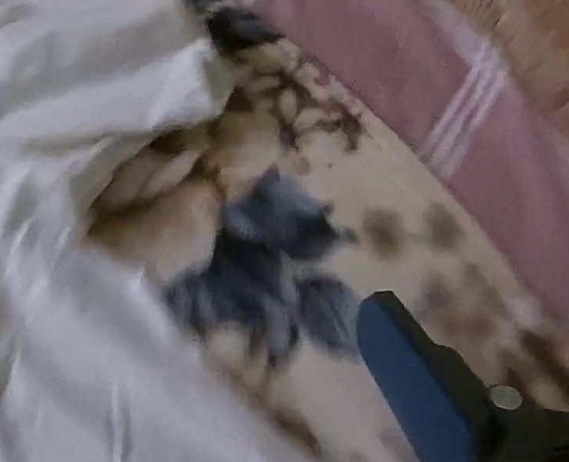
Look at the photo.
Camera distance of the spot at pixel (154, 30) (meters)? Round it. Approximately 0.21 meters.
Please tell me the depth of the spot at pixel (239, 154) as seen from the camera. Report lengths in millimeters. Approximately 227 millimeters.
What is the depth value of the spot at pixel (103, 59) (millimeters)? Looks like 210 millimeters.
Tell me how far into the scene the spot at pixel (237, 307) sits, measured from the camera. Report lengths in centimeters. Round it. 22 centimeters or so.
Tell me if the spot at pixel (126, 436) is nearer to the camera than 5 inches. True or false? False.
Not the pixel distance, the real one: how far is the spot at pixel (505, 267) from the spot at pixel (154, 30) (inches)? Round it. It comes to 8 inches.
